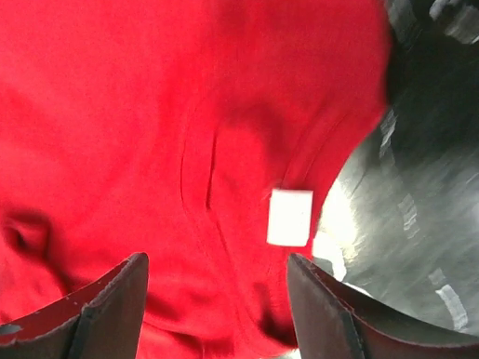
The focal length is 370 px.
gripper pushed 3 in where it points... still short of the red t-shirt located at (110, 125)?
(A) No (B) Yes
B
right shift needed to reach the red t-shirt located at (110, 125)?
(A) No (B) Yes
A
